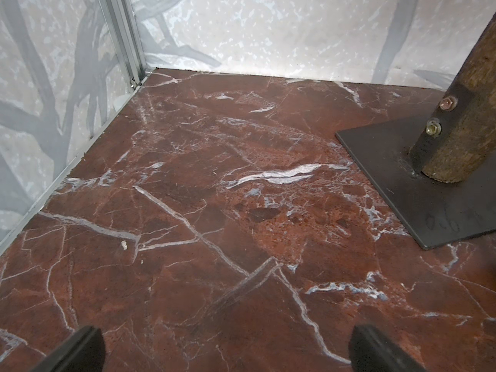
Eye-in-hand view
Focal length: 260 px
Measured against the claw, the dark base plate seen at (444, 213) lies right.
In camera coordinates, the dark base plate seen at (444, 213) has a depth of 218 mm.
